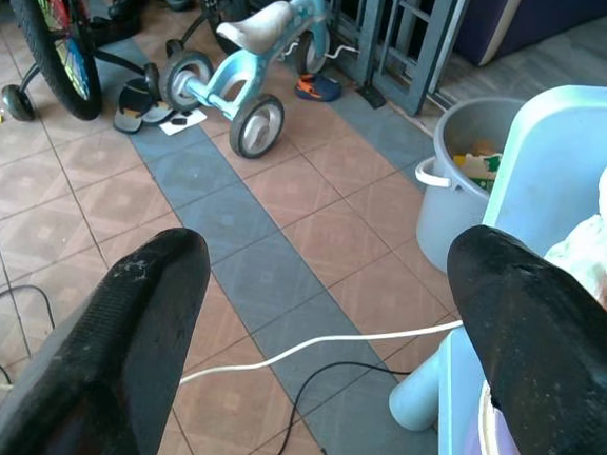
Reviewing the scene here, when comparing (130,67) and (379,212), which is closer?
(379,212)

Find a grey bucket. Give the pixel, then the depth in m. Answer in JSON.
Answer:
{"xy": [459, 181], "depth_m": 0.732}

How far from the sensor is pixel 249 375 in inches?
32.81

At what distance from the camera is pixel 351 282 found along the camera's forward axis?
3.120ft

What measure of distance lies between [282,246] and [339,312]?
203mm

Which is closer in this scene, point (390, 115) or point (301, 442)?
point (301, 442)

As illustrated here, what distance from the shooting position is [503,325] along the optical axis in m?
0.077

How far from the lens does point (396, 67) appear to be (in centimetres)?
127.6

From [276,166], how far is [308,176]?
3.51 inches

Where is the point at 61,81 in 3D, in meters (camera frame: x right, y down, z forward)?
(-0.570, -0.345, 1.012)

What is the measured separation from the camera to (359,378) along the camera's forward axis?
32.93 inches

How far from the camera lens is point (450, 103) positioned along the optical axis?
4.229ft

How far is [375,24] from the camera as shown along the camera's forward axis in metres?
1.184

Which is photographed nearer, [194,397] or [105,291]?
[105,291]

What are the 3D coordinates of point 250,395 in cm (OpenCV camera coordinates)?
(-10.0, 31.9, 81.3)

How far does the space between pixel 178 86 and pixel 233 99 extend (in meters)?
0.152

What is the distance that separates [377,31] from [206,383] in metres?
1.012

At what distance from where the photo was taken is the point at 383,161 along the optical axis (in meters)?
1.157
